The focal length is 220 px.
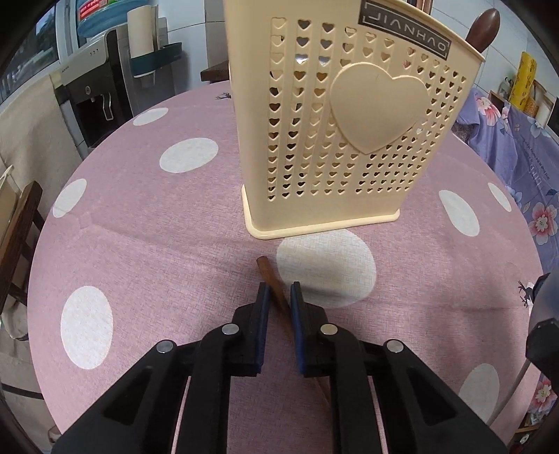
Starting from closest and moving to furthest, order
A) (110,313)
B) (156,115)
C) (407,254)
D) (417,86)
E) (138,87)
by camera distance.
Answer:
(417,86), (110,313), (407,254), (156,115), (138,87)

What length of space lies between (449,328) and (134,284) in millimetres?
235

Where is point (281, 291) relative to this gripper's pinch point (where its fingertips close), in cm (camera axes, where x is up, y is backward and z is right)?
(0.0, 0.2, 0.1)

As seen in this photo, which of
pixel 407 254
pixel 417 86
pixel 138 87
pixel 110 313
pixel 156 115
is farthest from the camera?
pixel 138 87

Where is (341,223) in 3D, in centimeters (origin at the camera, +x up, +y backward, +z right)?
(0.8, -15.7, 4.6)

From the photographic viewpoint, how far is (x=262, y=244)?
5.85 inches

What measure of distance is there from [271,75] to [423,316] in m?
0.17

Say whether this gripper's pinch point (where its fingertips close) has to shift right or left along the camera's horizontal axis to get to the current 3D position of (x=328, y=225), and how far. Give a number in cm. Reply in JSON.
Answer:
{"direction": "right", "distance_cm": 3.6}

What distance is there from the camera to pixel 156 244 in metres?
0.14

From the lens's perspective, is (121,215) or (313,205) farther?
(121,215)

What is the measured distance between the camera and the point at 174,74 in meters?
0.56

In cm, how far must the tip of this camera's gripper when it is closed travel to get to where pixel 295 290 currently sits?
2.1

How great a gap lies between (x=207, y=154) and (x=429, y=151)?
0.675 ft

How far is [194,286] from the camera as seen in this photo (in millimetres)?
129

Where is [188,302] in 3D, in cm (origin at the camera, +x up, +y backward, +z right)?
(-4.3, -12.2, -5.8)

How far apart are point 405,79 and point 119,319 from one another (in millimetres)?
214

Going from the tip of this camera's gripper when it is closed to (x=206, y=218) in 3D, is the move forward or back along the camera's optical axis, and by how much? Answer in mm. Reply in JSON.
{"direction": "forward", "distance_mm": 29}

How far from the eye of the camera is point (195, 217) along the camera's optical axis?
0.16 m

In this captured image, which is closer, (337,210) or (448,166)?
(337,210)

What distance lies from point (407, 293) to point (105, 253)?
0.786ft

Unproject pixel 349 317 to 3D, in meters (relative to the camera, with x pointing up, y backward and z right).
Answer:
(-0.051, -0.121, 0.043)

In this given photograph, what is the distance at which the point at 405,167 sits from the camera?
0.388 ft

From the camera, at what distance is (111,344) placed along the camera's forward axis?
0.320 feet

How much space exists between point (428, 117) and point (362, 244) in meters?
0.10

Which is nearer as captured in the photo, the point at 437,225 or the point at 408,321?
the point at 408,321

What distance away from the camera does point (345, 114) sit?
8.0 centimetres

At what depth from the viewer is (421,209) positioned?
0.18m
